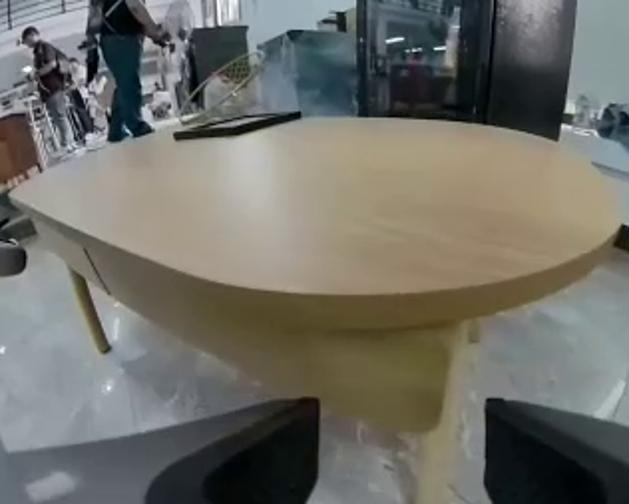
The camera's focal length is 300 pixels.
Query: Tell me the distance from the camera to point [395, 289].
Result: It's about 0.096m away.
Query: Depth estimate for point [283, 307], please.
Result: Roughly 0.107m from the viewpoint.
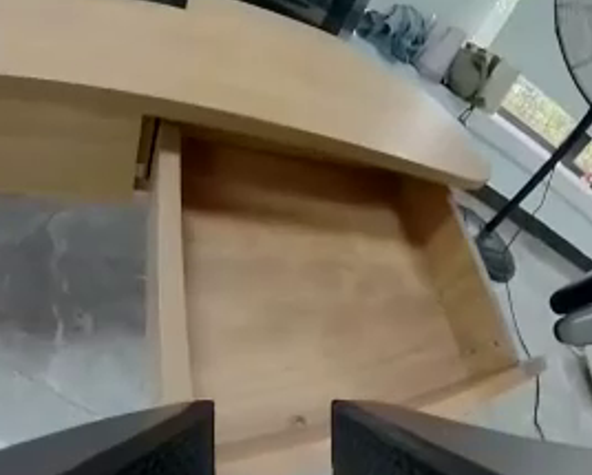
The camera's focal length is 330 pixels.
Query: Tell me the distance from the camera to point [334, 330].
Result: It's about 0.307m away.
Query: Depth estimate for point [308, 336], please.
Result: Roughly 0.292m from the viewpoint.
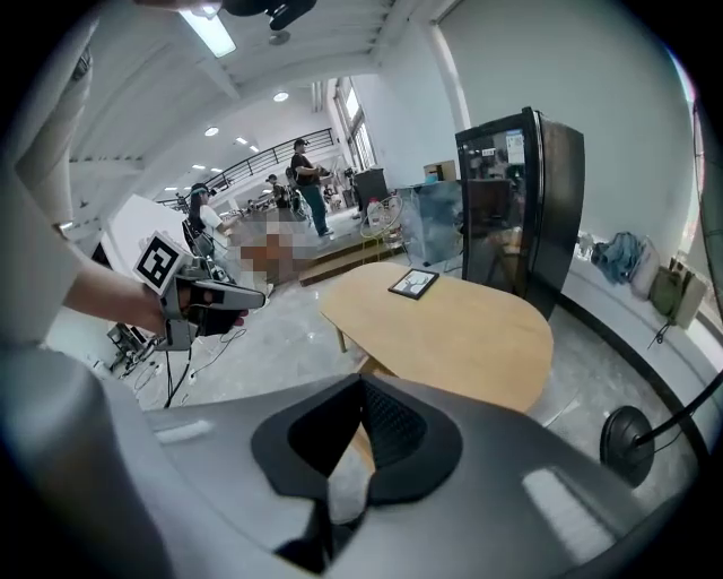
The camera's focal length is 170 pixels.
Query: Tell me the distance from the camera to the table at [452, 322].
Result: It's about 0.523m away.
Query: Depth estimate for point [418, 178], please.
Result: Roughly 2.041m from the viewpoint.
